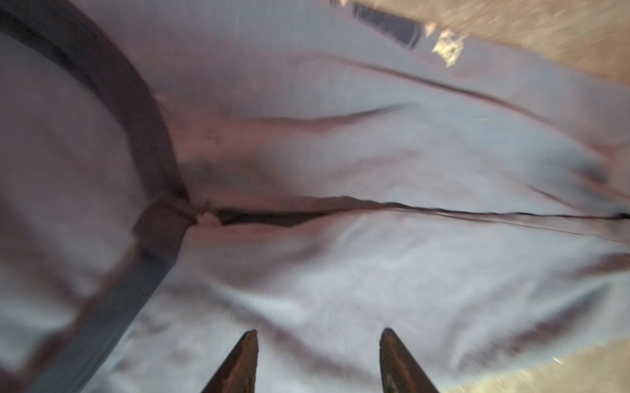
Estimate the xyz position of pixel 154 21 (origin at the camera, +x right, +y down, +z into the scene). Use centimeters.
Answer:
(-7.9, -8.0, 12.5)

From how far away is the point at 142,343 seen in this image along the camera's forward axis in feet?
0.410

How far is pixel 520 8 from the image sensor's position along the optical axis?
7.95 inches

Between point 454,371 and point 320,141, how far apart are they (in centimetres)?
18.8

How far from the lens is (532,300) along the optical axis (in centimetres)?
20.8

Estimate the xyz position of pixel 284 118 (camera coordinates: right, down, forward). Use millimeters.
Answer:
(-18, -42, 144)

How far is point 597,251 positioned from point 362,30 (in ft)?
0.966

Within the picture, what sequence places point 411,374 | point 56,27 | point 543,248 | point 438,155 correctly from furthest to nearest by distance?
point 543,248
point 438,155
point 56,27
point 411,374

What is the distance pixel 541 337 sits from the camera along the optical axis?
0.702ft

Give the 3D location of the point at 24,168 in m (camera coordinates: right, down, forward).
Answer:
(-0.126, -0.011, 0.110)

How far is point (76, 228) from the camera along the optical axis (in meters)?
0.116

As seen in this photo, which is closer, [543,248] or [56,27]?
[56,27]

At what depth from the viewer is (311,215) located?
150mm

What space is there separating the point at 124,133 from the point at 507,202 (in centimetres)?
25.9

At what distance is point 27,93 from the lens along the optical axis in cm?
11.1

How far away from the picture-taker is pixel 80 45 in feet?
0.376

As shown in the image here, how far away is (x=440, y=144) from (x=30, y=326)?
0.794 feet

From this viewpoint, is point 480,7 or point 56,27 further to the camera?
point 480,7

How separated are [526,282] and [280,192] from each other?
0.220 metres

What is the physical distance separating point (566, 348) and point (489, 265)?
5.26 inches

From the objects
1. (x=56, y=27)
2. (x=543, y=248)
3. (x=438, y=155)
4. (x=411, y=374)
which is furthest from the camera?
(x=543, y=248)

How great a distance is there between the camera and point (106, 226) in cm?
11.9
